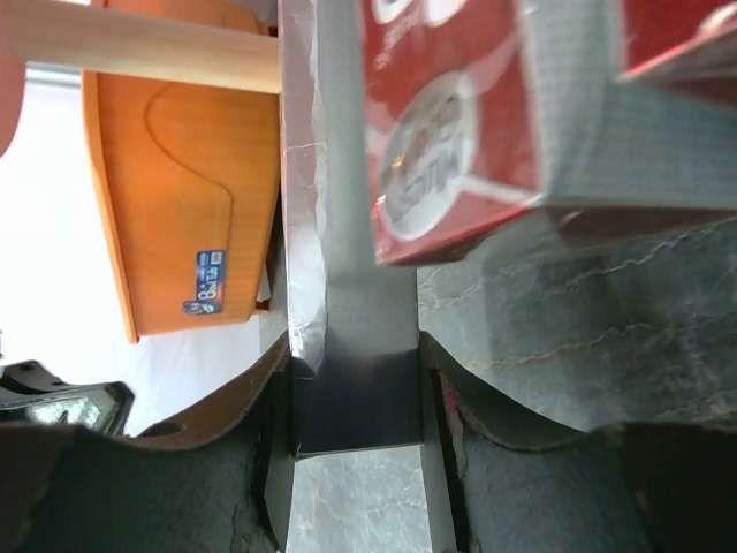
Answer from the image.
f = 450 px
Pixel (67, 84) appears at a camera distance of 66 cm.
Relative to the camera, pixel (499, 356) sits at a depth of 17 cm.
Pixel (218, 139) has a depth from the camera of 36 cm.
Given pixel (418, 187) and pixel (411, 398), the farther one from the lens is pixel (411, 398).
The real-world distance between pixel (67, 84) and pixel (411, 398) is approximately 77 cm.
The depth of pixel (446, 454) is 9 cm.
